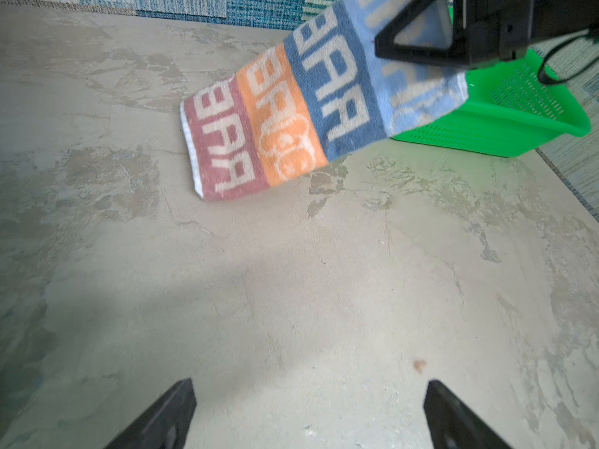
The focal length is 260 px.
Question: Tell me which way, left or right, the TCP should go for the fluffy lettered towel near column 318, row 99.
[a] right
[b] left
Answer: a

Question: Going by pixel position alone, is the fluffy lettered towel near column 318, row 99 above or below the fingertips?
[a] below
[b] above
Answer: b

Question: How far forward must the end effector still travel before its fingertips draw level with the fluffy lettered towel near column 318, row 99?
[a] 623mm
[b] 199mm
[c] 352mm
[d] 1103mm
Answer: b

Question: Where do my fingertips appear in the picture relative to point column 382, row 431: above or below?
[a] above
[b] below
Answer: a

